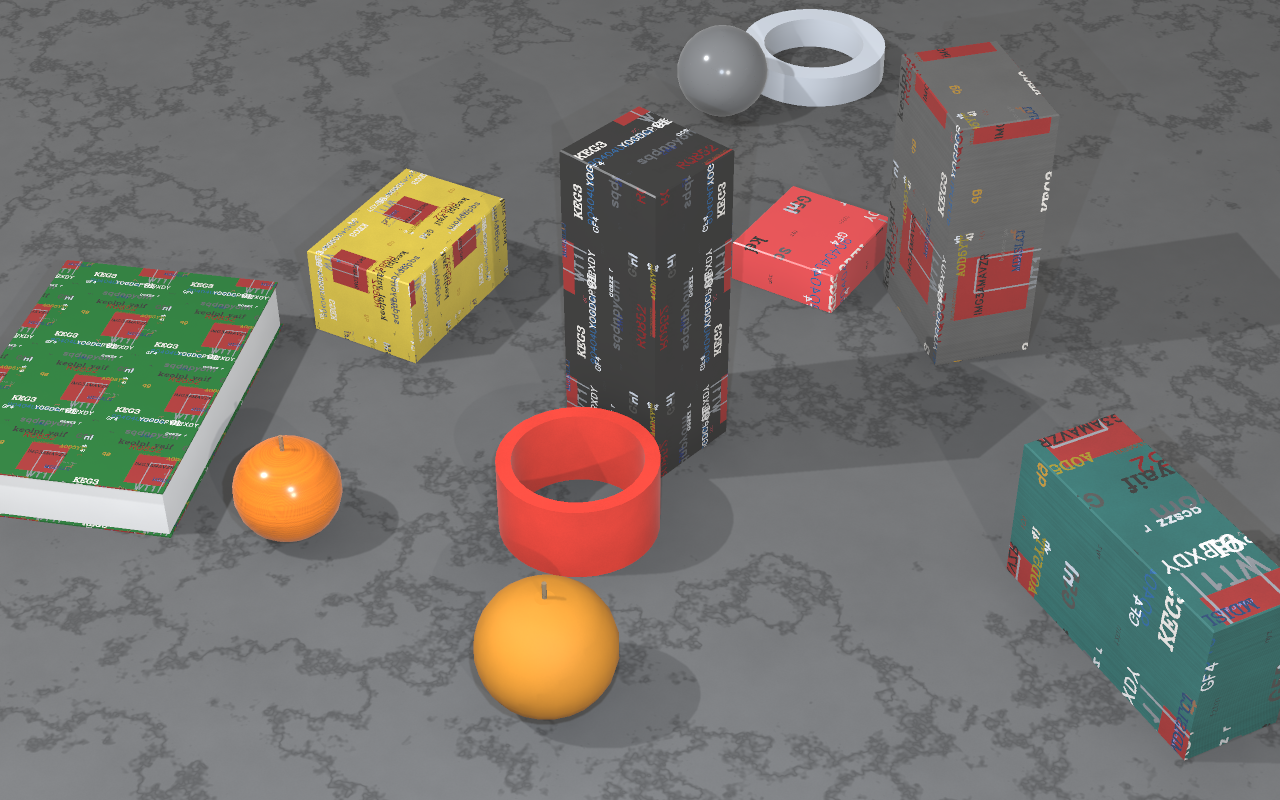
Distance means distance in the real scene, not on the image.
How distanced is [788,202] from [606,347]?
266 millimetres

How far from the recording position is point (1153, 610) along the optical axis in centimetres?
107.1

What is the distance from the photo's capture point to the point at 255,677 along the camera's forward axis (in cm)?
113.3

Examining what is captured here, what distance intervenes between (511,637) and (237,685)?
16.4cm

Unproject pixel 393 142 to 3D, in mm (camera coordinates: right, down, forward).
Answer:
(-181, -189, 1560)

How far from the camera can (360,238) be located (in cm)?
135.1

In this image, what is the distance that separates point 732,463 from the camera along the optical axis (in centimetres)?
127.2

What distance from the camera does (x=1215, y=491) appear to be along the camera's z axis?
49.24 inches

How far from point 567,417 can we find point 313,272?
223mm

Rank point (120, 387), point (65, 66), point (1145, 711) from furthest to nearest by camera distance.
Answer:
1. point (65, 66)
2. point (120, 387)
3. point (1145, 711)

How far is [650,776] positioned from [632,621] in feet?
0.369

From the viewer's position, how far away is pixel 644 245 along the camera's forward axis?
45.61 inches

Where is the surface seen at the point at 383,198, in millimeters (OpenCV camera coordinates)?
(-168, -132, 1387)

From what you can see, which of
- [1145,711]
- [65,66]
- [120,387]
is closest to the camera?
[1145,711]

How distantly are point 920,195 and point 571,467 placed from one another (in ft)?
0.917

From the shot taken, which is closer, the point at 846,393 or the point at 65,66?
the point at 846,393

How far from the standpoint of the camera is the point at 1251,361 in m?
1.350

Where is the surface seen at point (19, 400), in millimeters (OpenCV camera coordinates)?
(-370, 0, 1266)

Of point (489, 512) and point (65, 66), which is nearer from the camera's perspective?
point (489, 512)

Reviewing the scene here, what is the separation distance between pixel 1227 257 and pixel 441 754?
672mm

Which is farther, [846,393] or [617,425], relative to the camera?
[846,393]

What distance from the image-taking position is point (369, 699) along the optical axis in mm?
1121

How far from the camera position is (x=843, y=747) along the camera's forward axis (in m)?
1.093
